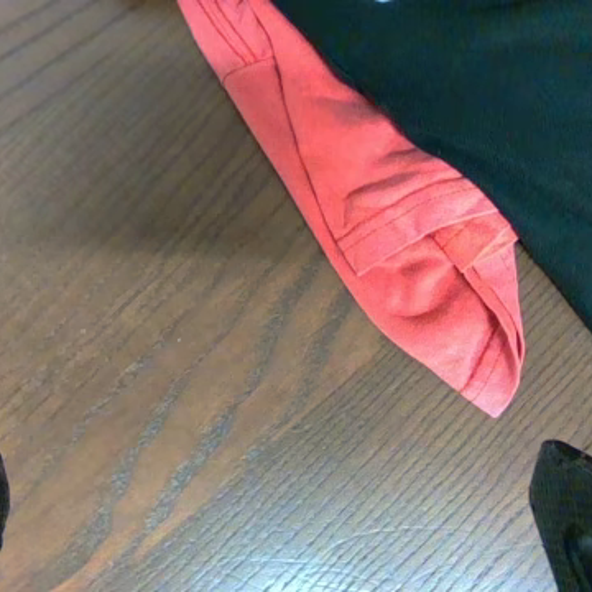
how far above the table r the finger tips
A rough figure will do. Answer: The drop is 13 centimetres.
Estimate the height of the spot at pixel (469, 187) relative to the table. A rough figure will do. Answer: It's 2 centimetres up.
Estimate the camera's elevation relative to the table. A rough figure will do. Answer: The camera is at 23 centimetres.
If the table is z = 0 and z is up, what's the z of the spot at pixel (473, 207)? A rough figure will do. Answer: It's 2 centimetres up.
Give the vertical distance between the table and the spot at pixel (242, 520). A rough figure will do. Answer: Its height is 0 centimetres.
